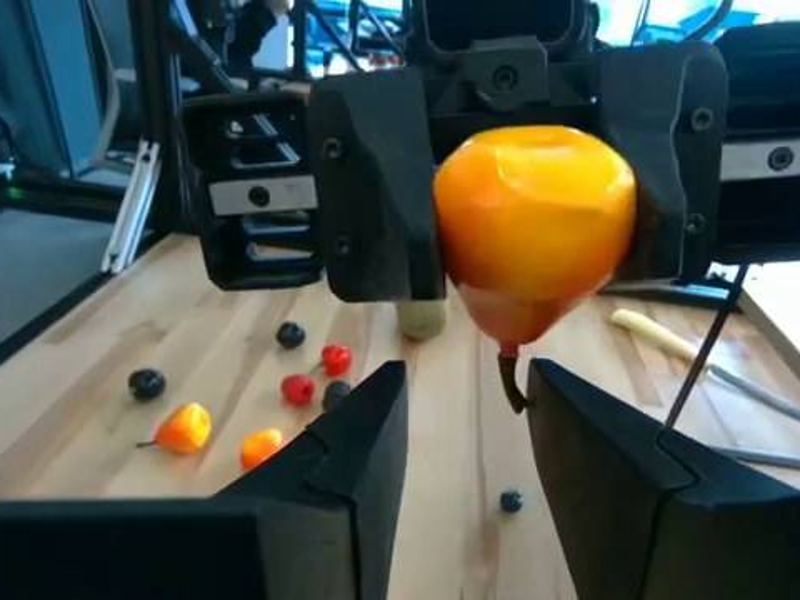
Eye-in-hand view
When shrinking the frame from the right edge only, which survives the crop longest, the orange fruit at <535, 185> or the dark berry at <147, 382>?
Options: the orange fruit | the dark berry
the dark berry
Explaining to a person looking back at the camera: is the orange fruit at <535, 185> on their right or left relative to the dark berry?
Options: right | left
left
If the camera were focused on the orange fruit at <535, 185>, would switching to the dark berry mean focusing farther away?
Options: yes | no
yes
Sorting by position in the frame with the highest in the image listed first, which of the dark berry or the orange fruit at <535, 185> comes first?
Options: the orange fruit | the dark berry
the orange fruit
